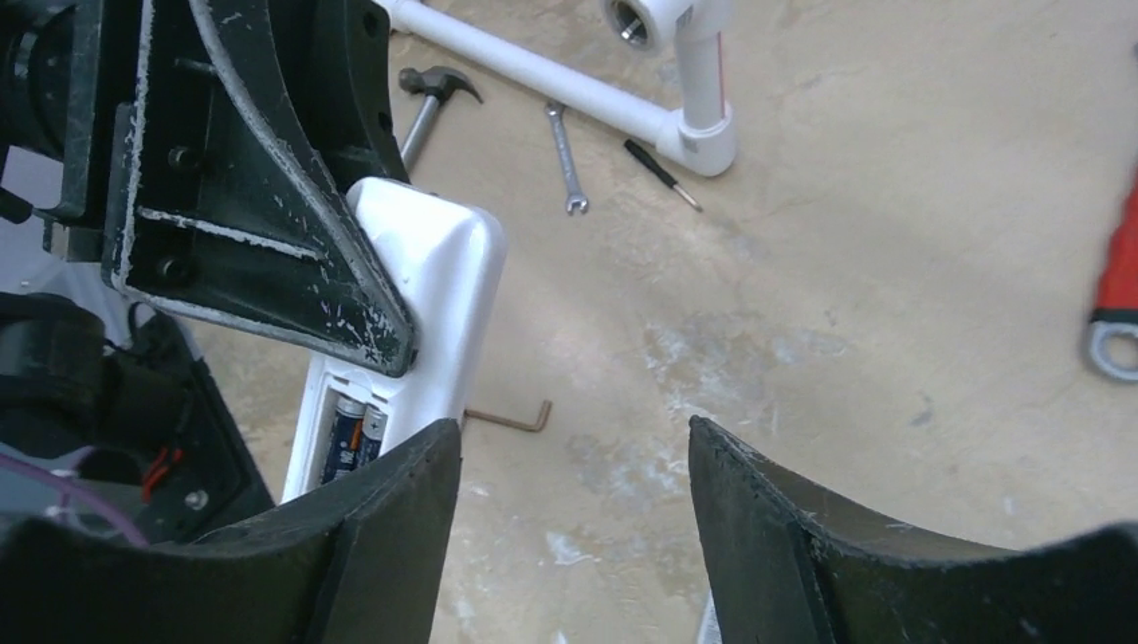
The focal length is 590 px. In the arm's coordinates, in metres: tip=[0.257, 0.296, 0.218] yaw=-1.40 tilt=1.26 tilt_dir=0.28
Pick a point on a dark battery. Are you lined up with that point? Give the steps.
Dark battery: at (345, 432)
Where the gripper would land, going straight down: (687, 518)
Error right in the image ~ -0.062 m
Error up in the image ~ 0.003 m
Image right, in the arm's axes = (cos(yaw), sin(yaw)) = (cos(-1.40), sin(-1.40)) = (0.170, -0.985)
Image up, in the arm's axes = (-sin(yaw), cos(yaw)) = (0.985, 0.170)
Move = error right * image right + error up * image up = -0.062 * (0.170, -0.985) + 0.003 * (0.985, 0.170) = (-0.008, 0.062) m
Target = tip + move = (0.257, 0.296) + (-0.008, 0.062) = (0.249, 0.358) m
Distance to move = sqrt((-0.008)**2 + 0.062**2) = 0.063 m
Lined up (within 0.02 m)? 0.063 >= 0.02, so no
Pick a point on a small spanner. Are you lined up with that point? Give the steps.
Small spanner: at (575, 201)
Where the gripper would land, going straight down: (687, 518)
Error right in the image ~ -0.060 m
Error up in the image ~ 0.215 m
Image right, in the arm's axes = (cos(yaw), sin(yaw)) = (cos(-1.40), sin(-1.40)) = (0.170, -0.985)
Image up, in the arm's axes = (-sin(yaw), cos(yaw)) = (0.985, 0.170)
Move = error right * image right + error up * image up = -0.060 * (0.170, -0.985) + 0.215 * (0.985, 0.170) = (0.202, 0.096) m
Target = tip + move = (0.257, 0.296) + (0.202, 0.096) = (0.459, 0.392) m
Distance to move = sqrt(0.202**2 + 0.096**2) = 0.224 m
Lined up (within 0.02 m)? 0.224 >= 0.02, so no
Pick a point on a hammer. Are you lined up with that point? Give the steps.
Hammer: at (436, 81)
Where the gripper would land, going straight down: (687, 518)
Error right in the image ~ -0.174 m
Error up in the image ~ 0.350 m
Image right, in the arm's axes = (cos(yaw), sin(yaw)) = (cos(-1.40), sin(-1.40)) = (0.170, -0.985)
Image up, in the arm's axes = (-sin(yaw), cos(yaw)) = (0.985, 0.170)
Move = error right * image right + error up * image up = -0.174 * (0.170, -0.985) + 0.350 * (0.985, 0.170) = (0.315, 0.231) m
Target = tip + move = (0.257, 0.296) + (0.315, 0.231) = (0.572, 0.527) m
Distance to move = sqrt(0.315**2 + 0.231**2) = 0.391 m
Lined up (within 0.02 m)? 0.391 >= 0.02, so no
